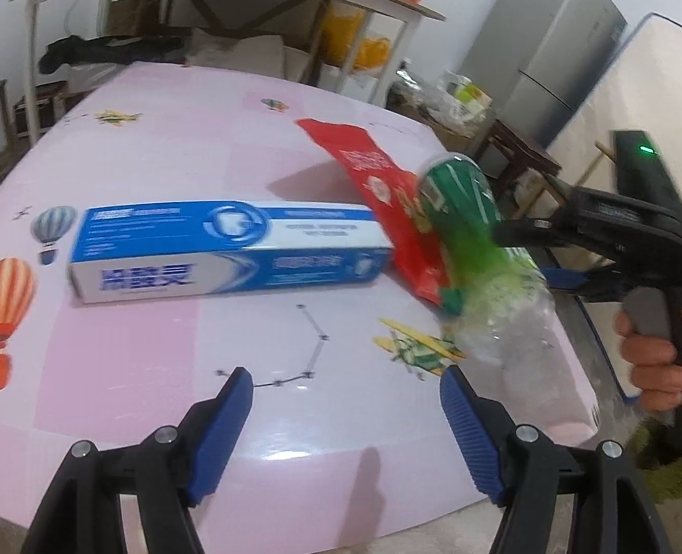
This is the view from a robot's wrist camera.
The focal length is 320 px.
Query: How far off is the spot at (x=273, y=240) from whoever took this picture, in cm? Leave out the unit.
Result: 17.7
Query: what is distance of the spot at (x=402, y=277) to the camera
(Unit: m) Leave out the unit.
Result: 0.242
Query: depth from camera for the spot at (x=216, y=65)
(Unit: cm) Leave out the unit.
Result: 89.0
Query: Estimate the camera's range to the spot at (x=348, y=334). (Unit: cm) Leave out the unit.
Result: 19.3
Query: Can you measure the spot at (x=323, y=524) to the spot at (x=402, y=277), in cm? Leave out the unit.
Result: 17.9
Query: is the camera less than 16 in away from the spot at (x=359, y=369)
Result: yep
